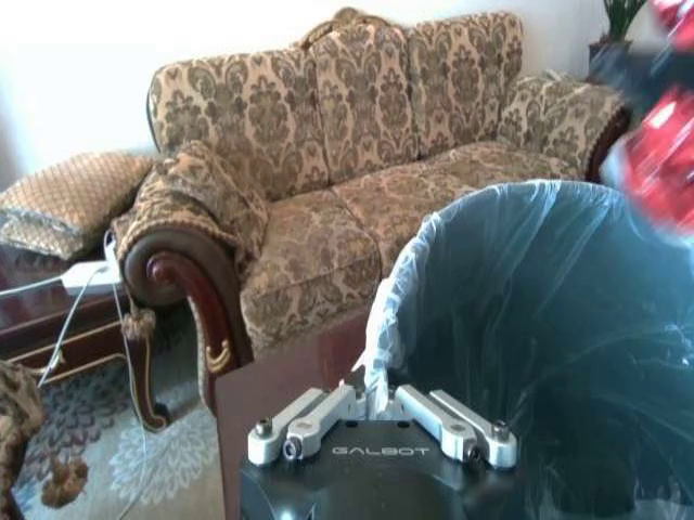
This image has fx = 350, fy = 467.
Measure pixel (x=477, y=170) to pixel (x=287, y=98), straight line. Use m. Just the number.
=> 0.97
How far from the camera would you say pixel (x=415, y=348) is (m)? Just the number.
=> 0.26
How far off is pixel (x=81, y=233) from pixel (x=84, y=172) (m)? Just the number.
=> 0.26
Let me know the depth of pixel (x=81, y=233). Use m. Just the number.
=> 1.28
